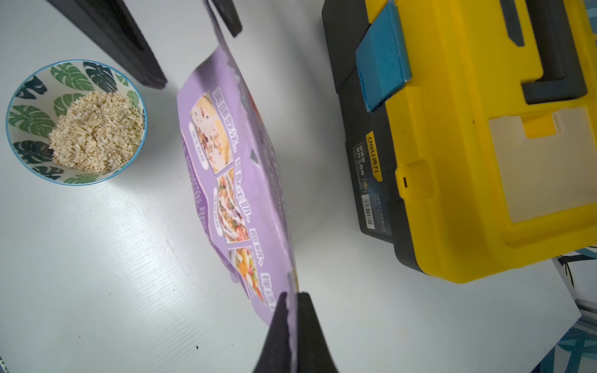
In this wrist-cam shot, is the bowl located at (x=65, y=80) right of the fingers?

no

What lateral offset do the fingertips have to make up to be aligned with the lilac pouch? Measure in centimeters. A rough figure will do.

left: 4 centimeters

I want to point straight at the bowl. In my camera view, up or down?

up

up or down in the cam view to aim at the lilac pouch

up

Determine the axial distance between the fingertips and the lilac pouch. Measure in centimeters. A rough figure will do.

about 5 centimeters

